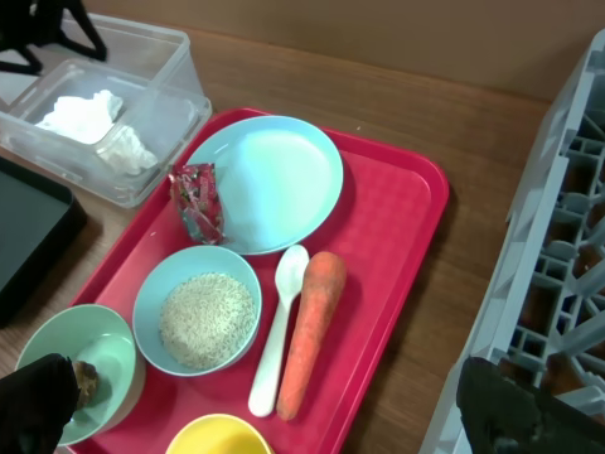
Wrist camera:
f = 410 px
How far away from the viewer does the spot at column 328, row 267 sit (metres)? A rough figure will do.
0.37 metres
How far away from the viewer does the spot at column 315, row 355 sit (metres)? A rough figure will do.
0.35 metres
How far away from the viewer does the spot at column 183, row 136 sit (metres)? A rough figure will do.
0.52 metres
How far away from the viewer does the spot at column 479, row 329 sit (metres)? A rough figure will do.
0.31 metres
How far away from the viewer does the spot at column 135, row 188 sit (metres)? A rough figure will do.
0.47 metres
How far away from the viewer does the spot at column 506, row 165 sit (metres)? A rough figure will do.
0.44 metres
